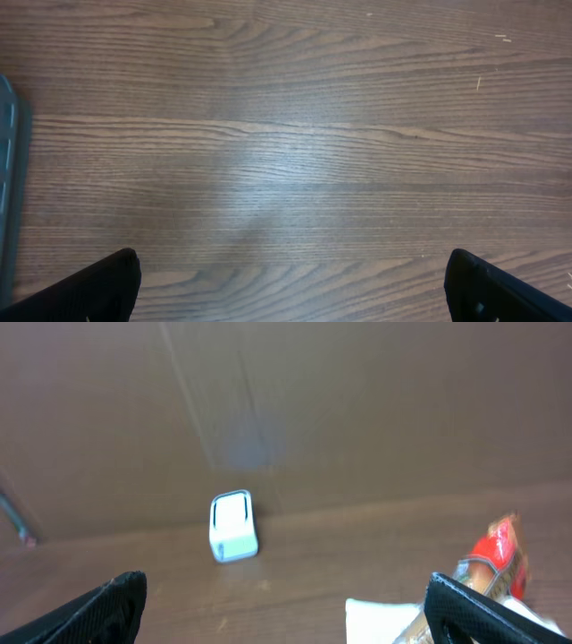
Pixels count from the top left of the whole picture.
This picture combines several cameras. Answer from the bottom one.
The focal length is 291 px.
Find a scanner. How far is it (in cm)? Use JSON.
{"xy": [234, 527], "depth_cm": 57.1}
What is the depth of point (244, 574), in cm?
53.4
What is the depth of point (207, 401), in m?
0.621
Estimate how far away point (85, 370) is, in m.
0.640
